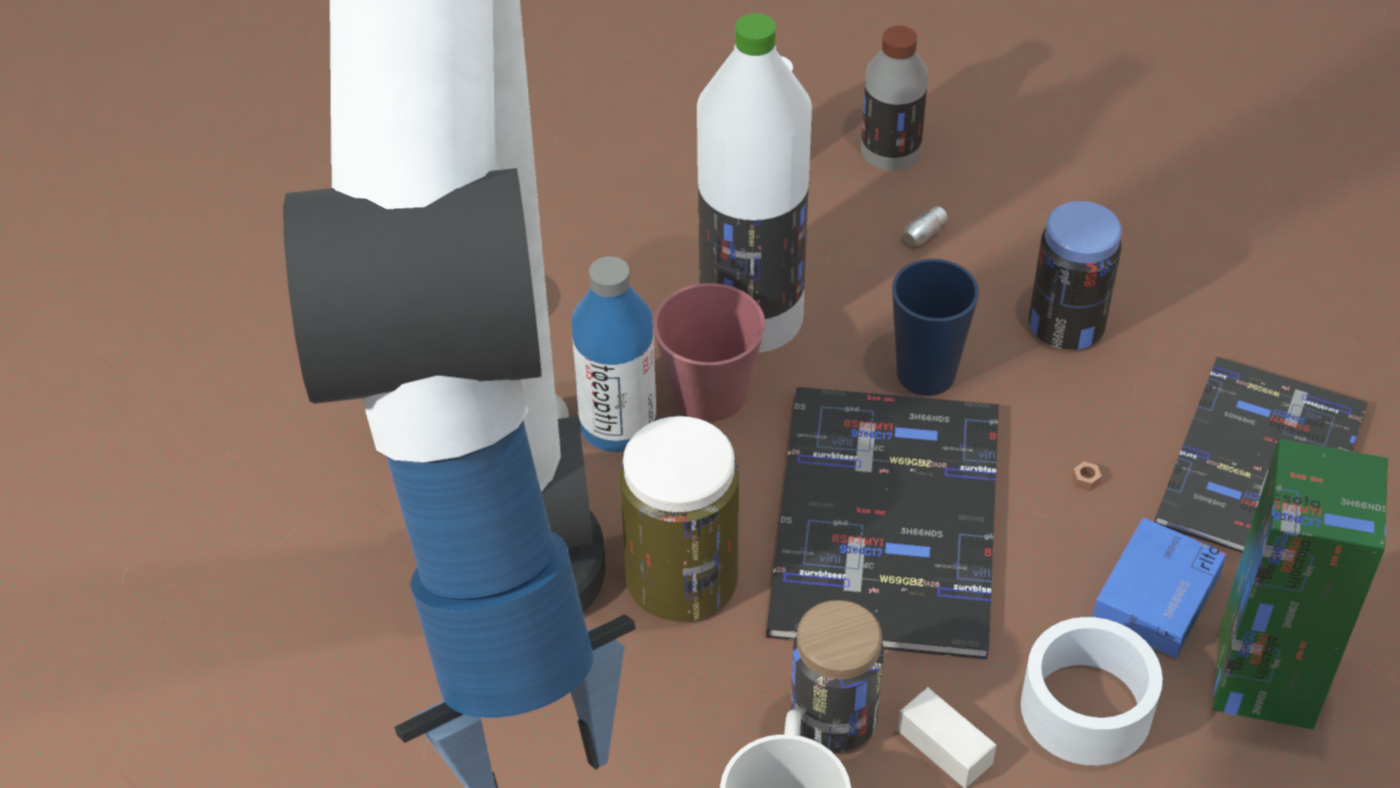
From the look of it, the bottle @ (x=613, y=358) is 160 cm from the camera.
From where the picture was taken, the box @ (x=1160, y=586) is about 156 cm away.
The depth gap between the jar @ (x=680, y=518) and the farther pixel (x=732, y=424) is 23 cm.
The distance from pixel (x=99, y=269) to the bottle @ (x=613, y=358) is 52 cm.
